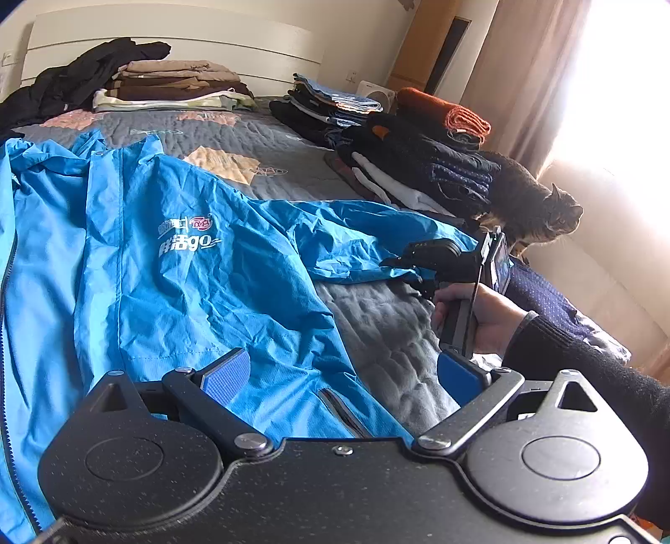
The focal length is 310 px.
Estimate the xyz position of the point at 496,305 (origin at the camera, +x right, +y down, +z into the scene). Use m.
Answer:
(0.160, 0.031, 0.301)

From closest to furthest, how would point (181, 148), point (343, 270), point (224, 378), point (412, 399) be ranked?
point (224, 378) < point (412, 399) < point (343, 270) < point (181, 148)

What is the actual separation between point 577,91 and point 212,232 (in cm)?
161.2

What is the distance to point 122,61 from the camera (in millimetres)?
740

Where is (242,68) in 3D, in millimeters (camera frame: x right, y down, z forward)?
(-531, -1096, 1339)

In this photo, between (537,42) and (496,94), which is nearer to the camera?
(537,42)

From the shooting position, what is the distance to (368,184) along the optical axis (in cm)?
77.3

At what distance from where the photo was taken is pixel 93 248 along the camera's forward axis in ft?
1.00

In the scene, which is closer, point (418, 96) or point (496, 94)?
point (418, 96)

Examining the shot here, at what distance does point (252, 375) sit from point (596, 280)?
4.960ft

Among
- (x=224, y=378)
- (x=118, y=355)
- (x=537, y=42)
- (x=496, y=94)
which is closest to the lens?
(x=224, y=378)

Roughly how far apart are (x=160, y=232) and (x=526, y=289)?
0.64 meters

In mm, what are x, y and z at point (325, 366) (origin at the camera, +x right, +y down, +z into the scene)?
(-17, 89, 300)

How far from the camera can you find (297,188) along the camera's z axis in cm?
68.3

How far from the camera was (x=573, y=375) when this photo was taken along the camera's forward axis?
0.08m

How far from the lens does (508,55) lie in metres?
1.19

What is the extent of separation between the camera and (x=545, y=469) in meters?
0.04

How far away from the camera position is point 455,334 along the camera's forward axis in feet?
1.00

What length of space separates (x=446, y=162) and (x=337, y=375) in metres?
0.56

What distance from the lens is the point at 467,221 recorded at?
740 mm

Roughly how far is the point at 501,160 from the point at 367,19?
1.57m

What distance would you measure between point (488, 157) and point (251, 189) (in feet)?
2.03
